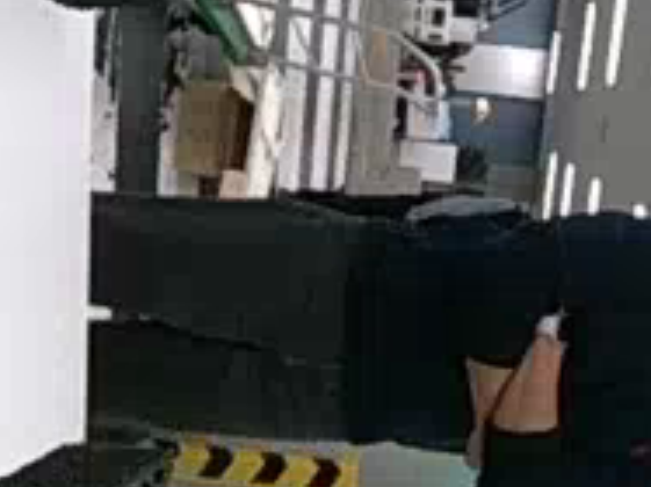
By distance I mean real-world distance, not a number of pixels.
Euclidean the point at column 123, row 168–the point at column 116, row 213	131 cm.
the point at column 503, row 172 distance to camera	935 cm.
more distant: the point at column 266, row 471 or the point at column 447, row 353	The point at column 266, row 471.
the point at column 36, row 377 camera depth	61 cm.
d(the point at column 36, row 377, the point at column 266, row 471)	223 cm.
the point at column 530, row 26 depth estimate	929 cm.
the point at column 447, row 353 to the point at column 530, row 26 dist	904 cm.
